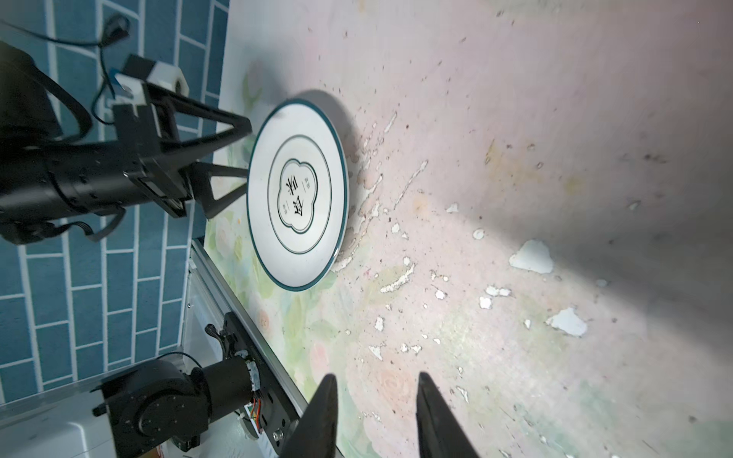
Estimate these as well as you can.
Question: In which direction and by how much should the end effector translate sideways to align with the round white teal-lettered plate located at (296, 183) in centimetres?
Answer: Left by 8 cm

Question: wrist camera: gripper needs up or down to point at the round white teal-lettered plate?
Answer: Up

Question: Along the line the hand is pointing, how far ahead of the fingertips does the round white teal-lettered plate lie in centimetres?
Answer: Approximately 21 cm

